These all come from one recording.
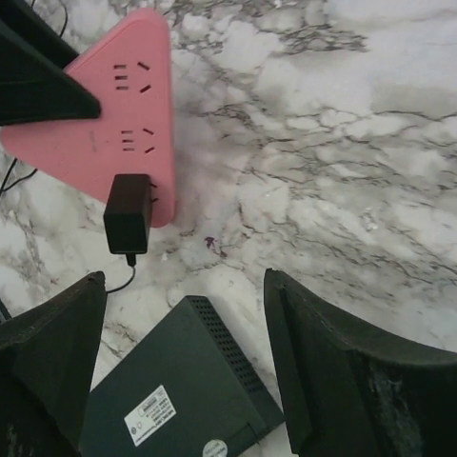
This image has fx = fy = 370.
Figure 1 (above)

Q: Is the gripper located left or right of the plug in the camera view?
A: Right
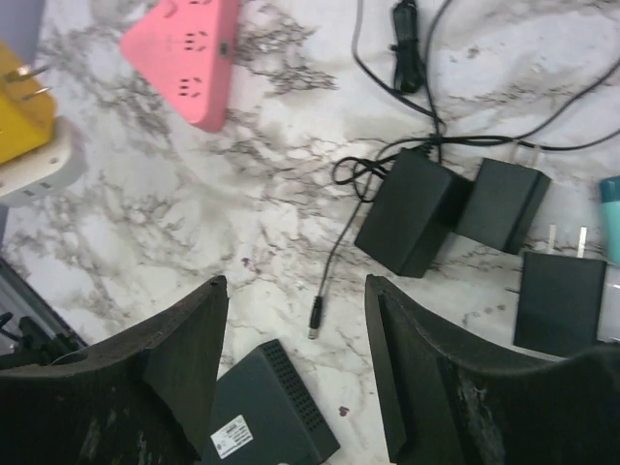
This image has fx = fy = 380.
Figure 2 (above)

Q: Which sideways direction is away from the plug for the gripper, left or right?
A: Left
